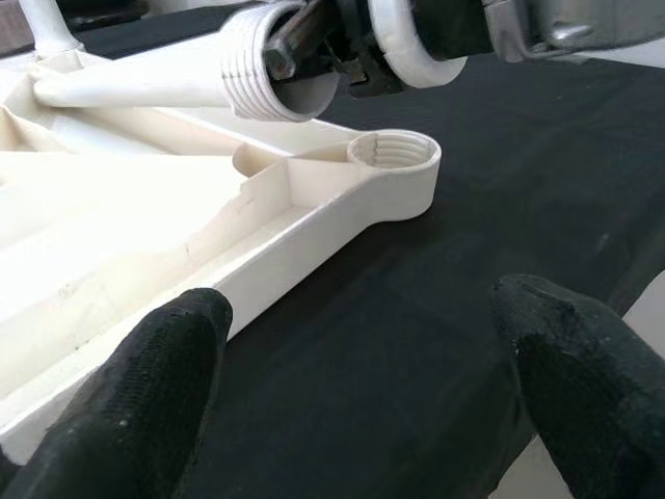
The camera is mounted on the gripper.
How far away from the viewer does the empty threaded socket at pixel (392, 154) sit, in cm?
30.6 cm
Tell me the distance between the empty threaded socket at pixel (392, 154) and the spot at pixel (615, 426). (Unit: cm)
26.2 cm
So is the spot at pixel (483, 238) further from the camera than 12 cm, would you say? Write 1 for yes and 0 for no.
1
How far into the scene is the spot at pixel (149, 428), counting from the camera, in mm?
61 mm
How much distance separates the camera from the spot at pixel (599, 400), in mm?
65 mm
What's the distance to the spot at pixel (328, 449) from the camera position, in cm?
18.4 cm
